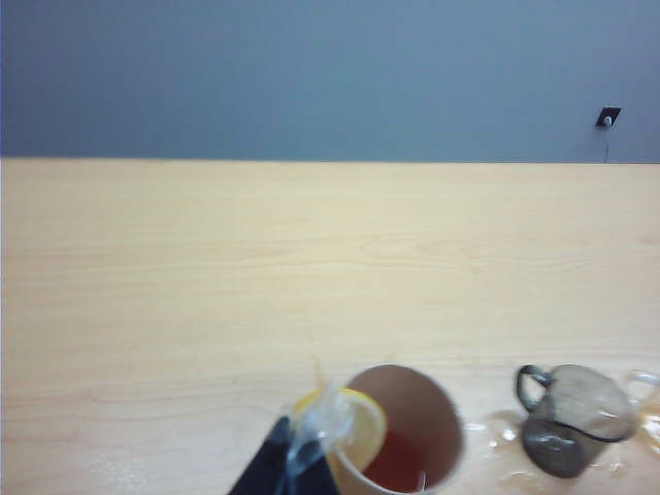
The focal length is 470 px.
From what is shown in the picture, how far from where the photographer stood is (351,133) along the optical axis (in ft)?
4.953

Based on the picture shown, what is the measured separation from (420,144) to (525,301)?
1.302 meters

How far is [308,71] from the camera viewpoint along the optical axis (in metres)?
1.352

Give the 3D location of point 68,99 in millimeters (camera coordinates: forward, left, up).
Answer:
(1231, 707, 391)

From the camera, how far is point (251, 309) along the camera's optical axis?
1.374ft

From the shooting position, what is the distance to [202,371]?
1.191ft

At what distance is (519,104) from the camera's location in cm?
187.0

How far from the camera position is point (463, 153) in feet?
6.178

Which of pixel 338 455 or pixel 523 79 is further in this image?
pixel 523 79

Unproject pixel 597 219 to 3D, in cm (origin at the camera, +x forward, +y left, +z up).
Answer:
(61.7, -33.9, 3.9)

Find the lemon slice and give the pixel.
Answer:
[356,425]

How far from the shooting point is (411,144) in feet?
5.445

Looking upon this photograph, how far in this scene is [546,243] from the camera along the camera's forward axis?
1.834ft

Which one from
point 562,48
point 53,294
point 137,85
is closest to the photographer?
point 53,294

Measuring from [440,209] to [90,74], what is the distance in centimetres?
106.8

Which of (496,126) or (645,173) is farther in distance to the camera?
(496,126)

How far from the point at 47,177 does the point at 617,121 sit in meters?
2.220

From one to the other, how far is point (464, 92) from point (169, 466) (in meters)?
1.670
